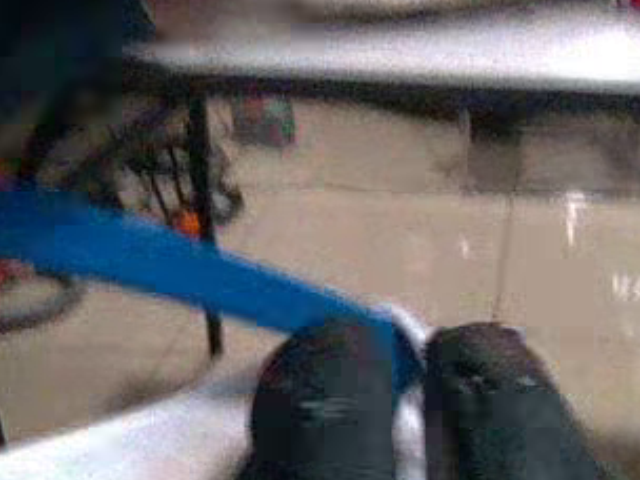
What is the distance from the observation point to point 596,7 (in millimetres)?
617

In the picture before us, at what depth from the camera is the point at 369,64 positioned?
0.534 metres

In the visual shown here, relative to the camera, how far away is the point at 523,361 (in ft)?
0.272

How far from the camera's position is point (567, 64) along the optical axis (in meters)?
0.514
